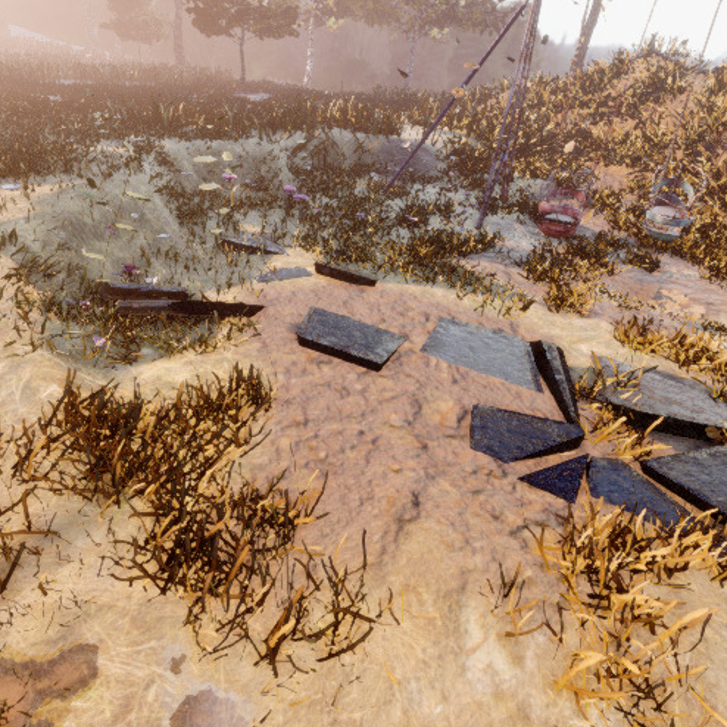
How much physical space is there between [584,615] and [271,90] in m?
38.7

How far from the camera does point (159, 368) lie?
5.99m

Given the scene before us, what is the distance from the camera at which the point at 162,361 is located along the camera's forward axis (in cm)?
611

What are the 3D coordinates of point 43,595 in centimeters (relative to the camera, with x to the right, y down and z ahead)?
(-216, 154, 329)

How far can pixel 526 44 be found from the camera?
10470mm

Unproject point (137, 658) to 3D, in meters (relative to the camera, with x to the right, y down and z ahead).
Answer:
(-1.38, 1.78, 3.01)

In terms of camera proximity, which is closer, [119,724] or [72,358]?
[119,724]

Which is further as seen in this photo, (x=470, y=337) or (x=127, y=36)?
(x=127, y=36)

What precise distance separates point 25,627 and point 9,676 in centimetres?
28

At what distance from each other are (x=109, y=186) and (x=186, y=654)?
8830mm

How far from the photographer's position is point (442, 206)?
13622 mm

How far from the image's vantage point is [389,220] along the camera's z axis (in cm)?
1149

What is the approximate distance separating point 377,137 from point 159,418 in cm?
1566

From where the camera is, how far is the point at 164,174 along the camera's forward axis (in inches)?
430

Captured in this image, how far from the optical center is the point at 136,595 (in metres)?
3.35

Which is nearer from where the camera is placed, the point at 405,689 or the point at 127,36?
the point at 405,689

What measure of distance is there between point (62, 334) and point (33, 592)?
10.8ft

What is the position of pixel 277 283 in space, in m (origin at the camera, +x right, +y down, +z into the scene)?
(-1.54, -1.47, 8.33)

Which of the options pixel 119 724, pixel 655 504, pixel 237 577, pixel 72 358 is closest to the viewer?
pixel 119 724

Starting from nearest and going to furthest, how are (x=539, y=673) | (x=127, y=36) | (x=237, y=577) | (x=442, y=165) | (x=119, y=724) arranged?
(x=119, y=724) < (x=539, y=673) < (x=237, y=577) < (x=442, y=165) < (x=127, y=36)

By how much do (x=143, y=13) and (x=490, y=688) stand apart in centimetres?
6082

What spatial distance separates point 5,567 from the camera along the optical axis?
11.2ft

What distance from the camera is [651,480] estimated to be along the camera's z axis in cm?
503
